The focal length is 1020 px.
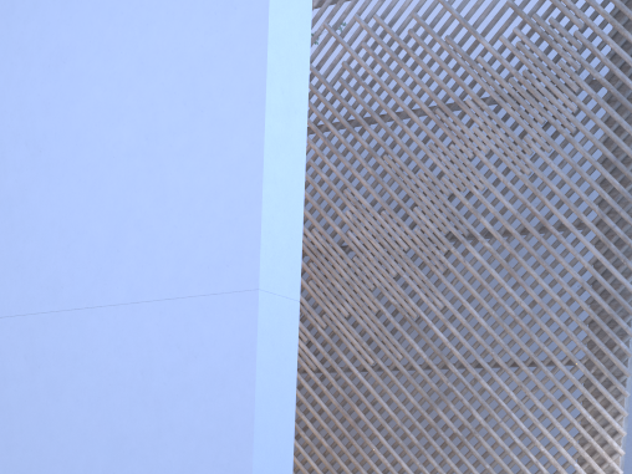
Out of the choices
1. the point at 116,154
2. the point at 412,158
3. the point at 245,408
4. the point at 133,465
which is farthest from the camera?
the point at 412,158

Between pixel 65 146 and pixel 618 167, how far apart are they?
13.2 feet

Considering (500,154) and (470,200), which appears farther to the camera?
(470,200)

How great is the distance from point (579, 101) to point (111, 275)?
4.21 meters

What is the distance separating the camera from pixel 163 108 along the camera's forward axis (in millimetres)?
3137

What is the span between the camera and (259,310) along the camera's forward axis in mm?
2822

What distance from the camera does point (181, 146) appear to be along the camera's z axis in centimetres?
307

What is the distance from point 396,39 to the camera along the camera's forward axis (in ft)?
24.1

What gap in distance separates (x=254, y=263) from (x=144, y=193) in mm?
455

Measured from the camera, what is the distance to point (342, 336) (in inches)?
278

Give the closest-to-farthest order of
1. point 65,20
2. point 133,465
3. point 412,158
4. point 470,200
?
point 133,465, point 65,20, point 412,158, point 470,200

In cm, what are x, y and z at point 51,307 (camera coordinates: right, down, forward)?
(-81, 20, 326)

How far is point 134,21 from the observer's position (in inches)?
128

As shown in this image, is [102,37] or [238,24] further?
[102,37]

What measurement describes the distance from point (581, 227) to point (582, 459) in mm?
1358

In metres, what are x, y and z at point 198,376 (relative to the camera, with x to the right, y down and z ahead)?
(-0.32, 0.36, 2.89)

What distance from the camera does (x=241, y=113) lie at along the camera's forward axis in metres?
2.97

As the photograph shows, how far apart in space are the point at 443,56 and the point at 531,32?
5.18 ft

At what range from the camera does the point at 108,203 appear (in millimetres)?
3196

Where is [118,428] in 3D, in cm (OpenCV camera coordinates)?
(-58, 53, 302)

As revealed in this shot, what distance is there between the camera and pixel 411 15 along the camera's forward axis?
7411 millimetres

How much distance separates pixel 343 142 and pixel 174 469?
15.4 feet

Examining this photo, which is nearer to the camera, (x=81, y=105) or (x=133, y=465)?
(x=133, y=465)
